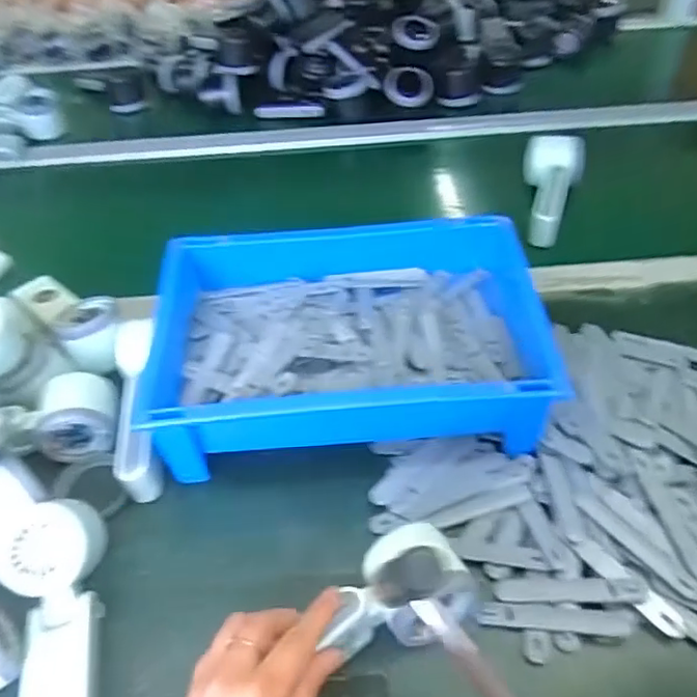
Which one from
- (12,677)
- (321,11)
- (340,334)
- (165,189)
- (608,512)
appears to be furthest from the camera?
(165,189)

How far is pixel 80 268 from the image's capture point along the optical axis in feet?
3.668

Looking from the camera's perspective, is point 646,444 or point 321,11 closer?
point 646,444

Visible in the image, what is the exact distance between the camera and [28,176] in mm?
1016

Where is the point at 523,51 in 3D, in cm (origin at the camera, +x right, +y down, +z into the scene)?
(27.8, -47.3, 101.0)

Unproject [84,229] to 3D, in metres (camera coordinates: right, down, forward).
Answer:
(-0.457, -0.206, 1.099)

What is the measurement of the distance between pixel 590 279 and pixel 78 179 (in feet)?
2.755

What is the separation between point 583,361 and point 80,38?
1004 mm

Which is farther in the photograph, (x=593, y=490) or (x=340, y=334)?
(x=340, y=334)

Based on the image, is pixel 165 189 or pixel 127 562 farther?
pixel 165 189

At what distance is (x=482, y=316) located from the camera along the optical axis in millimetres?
560

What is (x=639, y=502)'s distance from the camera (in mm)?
448

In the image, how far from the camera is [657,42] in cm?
104.4

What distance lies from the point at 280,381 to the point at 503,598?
220 mm

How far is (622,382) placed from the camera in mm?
523

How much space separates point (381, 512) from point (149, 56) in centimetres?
91.2

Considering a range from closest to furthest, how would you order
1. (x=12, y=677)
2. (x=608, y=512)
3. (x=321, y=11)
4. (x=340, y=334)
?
1. (x=12, y=677)
2. (x=608, y=512)
3. (x=340, y=334)
4. (x=321, y=11)

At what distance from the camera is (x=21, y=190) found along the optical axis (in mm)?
1016

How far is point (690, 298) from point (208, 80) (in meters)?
0.704

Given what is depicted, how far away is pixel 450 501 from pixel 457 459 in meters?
0.037

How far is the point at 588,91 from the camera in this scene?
3.370 ft

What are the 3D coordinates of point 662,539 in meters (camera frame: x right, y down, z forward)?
(0.213, 0.130, 0.431)

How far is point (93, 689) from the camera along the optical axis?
388 millimetres
